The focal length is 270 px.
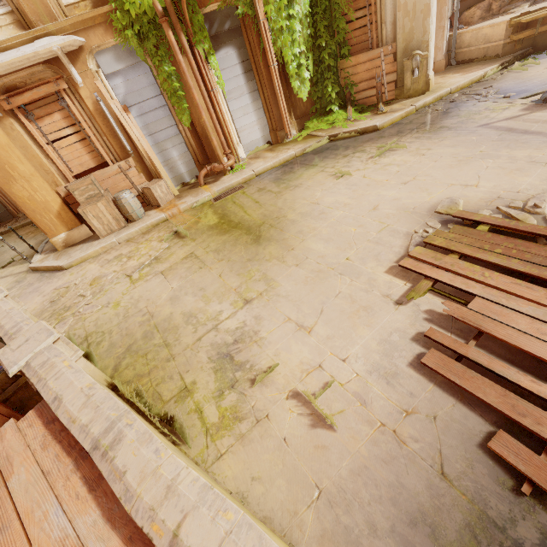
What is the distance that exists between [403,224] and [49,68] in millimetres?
9093

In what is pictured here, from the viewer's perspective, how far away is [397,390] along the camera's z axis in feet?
8.93

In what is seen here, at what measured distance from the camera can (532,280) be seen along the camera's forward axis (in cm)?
318

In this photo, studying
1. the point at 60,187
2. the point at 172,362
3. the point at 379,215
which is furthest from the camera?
the point at 60,187

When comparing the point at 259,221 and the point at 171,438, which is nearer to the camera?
the point at 171,438

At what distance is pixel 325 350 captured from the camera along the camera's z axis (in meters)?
3.29

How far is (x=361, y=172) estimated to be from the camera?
21.7 feet

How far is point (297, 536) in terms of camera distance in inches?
84.4

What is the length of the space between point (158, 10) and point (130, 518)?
30.8ft

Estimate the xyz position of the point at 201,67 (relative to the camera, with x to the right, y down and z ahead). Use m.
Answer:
(-2.07, -5.89, 7.84)

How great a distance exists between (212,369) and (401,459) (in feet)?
7.49

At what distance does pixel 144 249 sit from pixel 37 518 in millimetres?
5815

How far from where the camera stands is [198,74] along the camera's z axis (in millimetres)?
7594

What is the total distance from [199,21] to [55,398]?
30.2 ft

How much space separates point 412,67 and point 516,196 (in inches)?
274

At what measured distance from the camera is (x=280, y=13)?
26.1 ft

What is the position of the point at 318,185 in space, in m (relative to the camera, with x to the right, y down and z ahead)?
(1.11, -2.16, 6.76)

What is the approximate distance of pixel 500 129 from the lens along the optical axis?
616 cm

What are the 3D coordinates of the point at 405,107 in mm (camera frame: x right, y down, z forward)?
(4243, -5342, 8789)

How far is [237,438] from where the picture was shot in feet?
9.30

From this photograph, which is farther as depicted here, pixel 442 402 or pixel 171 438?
pixel 171 438

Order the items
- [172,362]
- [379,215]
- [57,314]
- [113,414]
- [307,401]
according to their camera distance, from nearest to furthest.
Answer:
1. [113,414]
2. [307,401]
3. [172,362]
4. [379,215]
5. [57,314]

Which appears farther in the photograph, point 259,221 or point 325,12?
point 325,12
